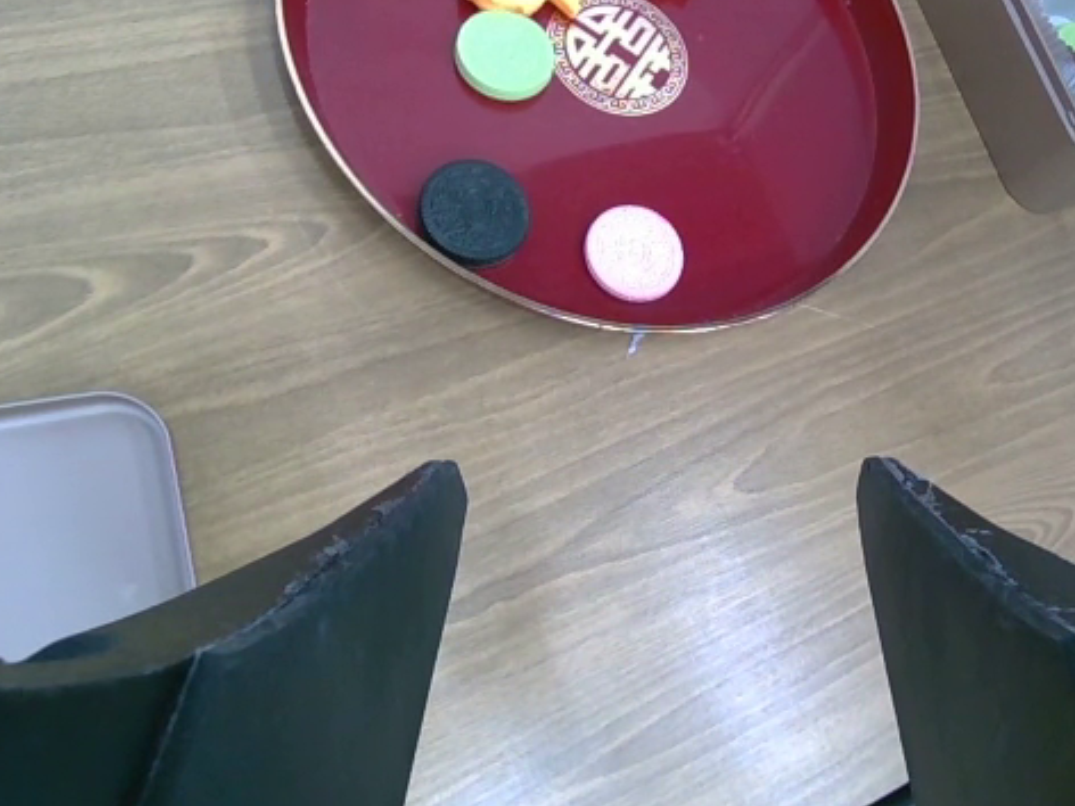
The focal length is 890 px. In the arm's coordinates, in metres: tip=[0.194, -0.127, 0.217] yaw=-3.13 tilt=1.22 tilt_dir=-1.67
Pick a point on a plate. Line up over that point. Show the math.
Plate: pixel (796, 121)
Where the gripper would land: (501, 589)
Gap right in the image ~ 0.134 m
Gap up in the image ~ 0.233 m
Image right, in the arm's axes = (cos(yaw), sin(yaw)) = (cos(-3.13), sin(-3.13)) = (-1.000, -0.012)
Image up, in the arm's axes = (-sin(yaw), cos(yaw)) = (0.012, -1.000)
Move = gap right * image right + gap up * image up = 0.134 * (-1.000, -0.012) + 0.233 * (0.012, -1.000) = (-0.131, -0.235) m
Goal = tip + move = (0.194, -0.127) + (-0.131, -0.235) = (0.063, -0.362) m
Distance to move = sqrt((-0.131)**2 + (-0.235)**2) = 0.269 m
Already lined up (within 0.02 m)? 0.269 >= 0.02, so no
